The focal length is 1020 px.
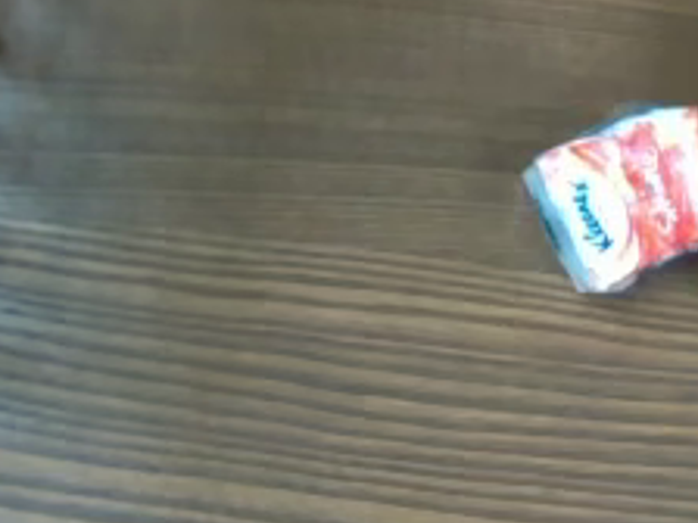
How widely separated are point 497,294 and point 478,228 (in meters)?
0.027

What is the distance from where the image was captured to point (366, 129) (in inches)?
15.70

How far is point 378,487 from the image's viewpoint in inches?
14.70

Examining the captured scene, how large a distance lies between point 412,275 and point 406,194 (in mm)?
32

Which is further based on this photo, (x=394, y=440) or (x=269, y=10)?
(x=269, y=10)

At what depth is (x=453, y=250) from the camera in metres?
0.392

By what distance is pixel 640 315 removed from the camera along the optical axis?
39.2 cm

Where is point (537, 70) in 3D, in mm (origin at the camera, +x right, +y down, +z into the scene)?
(78, -79, 410)

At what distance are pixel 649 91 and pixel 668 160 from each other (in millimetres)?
52

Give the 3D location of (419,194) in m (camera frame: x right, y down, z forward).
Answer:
(0.028, -0.026, 0.395)

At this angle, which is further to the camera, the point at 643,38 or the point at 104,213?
the point at 643,38

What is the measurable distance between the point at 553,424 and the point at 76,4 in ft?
0.801

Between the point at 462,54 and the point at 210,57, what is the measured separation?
0.329 ft

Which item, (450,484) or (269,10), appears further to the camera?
(269,10)

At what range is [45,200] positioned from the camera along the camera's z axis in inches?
15.17

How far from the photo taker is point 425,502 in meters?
0.374

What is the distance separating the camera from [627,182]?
36.9cm

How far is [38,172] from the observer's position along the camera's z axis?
387mm

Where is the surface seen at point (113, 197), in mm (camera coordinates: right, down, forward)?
(-86, -24, 387)

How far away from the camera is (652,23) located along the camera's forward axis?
1.370 feet

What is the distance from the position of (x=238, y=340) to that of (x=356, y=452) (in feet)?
0.196
